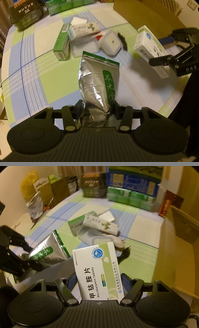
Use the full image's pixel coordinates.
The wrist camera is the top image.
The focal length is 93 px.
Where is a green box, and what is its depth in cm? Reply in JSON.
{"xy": [61, 43], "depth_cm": 22.1}
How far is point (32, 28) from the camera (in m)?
0.322
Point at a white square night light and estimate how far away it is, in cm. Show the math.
Location: (110, 42)
Edges: (102, 35), (118, 51)
Apparent span = √((118 − 102)² + (51 − 35)²) = 23 px
True span ≈ 6.4 cm
Depth = focal length × true span / apparent span = 93 × 6.4 / 23 = 25.9 cm
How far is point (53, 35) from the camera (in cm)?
30.2
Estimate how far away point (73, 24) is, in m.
0.279
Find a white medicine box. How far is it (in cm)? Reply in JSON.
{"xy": [83, 29], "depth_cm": 24.4}
